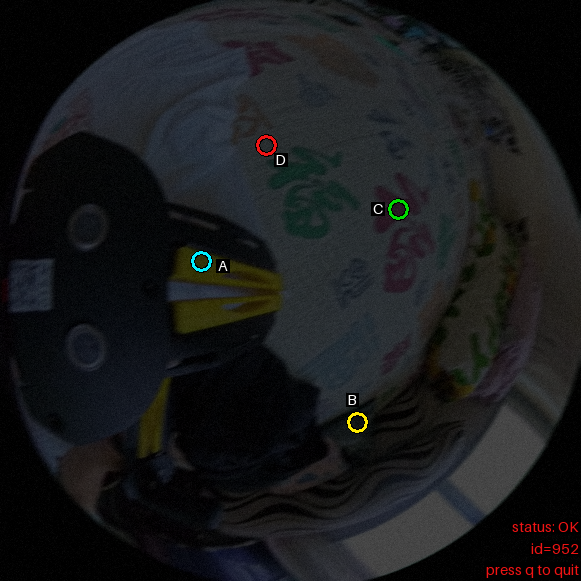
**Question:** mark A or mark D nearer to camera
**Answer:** Mark A is the nearer one.

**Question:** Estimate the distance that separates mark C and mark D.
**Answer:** Close to 0.244 meters.

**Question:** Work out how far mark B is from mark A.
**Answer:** I get 0.619 meters.

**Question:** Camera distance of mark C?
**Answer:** 0.243 meters from the camera.

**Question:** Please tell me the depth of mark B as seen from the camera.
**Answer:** Its depth is about 0.422 meters.

